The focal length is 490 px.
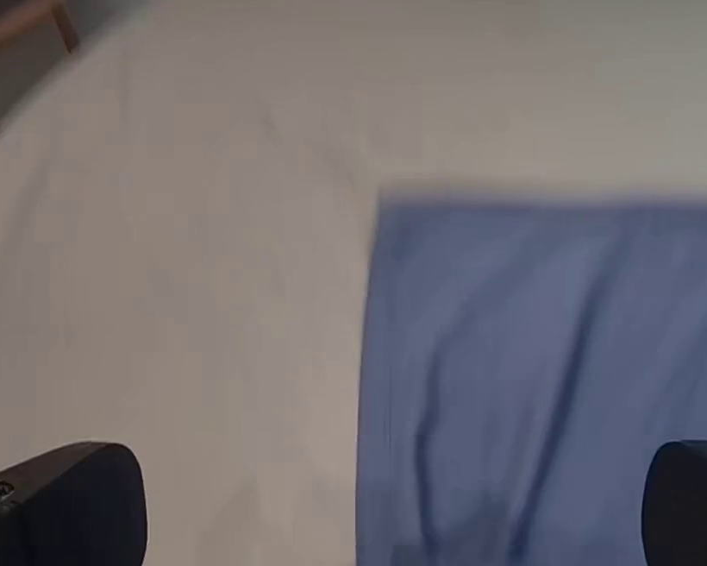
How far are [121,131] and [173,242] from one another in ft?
0.836

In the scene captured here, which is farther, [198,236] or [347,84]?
[347,84]

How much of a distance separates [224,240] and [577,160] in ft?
1.033

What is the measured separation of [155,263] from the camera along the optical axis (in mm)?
397

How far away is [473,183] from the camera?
397 mm

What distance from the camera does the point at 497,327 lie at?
0.308 meters

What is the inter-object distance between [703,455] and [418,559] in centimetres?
19.7

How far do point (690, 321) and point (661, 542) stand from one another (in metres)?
0.261

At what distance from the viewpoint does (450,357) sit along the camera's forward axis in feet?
0.988

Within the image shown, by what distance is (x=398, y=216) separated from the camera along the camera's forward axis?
0.385 meters

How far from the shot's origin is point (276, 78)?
1.893 feet

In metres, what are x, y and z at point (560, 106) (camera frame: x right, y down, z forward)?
(0.213, -0.179, 0.450)

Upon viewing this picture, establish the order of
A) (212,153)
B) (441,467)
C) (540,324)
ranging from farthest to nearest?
(212,153) > (540,324) > (441,467)

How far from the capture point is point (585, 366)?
0.914 feet

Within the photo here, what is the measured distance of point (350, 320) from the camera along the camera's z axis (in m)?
0.332

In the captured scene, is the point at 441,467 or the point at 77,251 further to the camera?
the point at 77,251

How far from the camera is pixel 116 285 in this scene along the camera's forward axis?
1.271 ft

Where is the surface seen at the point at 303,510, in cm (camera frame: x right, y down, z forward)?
(-2.9, 12.7, 25.7)

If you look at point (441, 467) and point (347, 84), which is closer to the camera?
point (441, 467)

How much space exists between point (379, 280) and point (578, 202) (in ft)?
0.572

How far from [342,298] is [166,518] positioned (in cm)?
18.7

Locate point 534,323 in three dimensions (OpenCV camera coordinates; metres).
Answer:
(0.117, 0.029, 0.304)

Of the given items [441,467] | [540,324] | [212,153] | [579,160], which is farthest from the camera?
[212,153]
